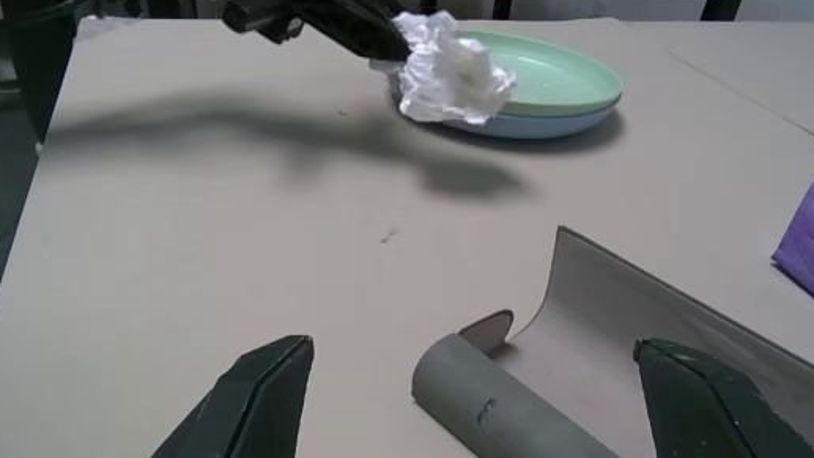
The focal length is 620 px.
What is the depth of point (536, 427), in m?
0.21
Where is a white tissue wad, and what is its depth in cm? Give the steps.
Pixel: (451, 79)
Edge pixels: (403, 114), (470, 38)
Size in the image = sqrt((470 - 403)^2 + (114 - 38)^2) = 101 px
Actual size ≈ 5.4 cm
Distance = focal length * actual size / size in the image = 620 * 5.4 / 101 = 33.1 cm
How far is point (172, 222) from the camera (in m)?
0.33
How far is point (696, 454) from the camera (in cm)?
9.9
